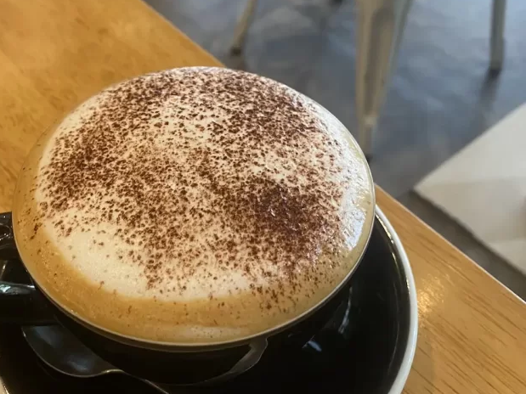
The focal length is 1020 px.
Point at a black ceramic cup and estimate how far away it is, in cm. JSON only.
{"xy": [110, 345], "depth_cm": 31.2}
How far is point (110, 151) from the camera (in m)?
0.325
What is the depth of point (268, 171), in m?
0.315
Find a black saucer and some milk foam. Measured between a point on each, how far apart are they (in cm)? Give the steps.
Black saucer: pixel (271, 391), depth ≈ 33.3 cm
Milk foam: pixel (195, 206), depth ≈ 30.6 cm
Difference across the image ≈ 6.7 cm
Depth difference = 33.3 − 30.6 = 2.7 cm
Distance = √(difference across the image² + depth difference²) = √(6.7² + 2.7²) = 7.2 cm
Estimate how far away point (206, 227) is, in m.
0.302
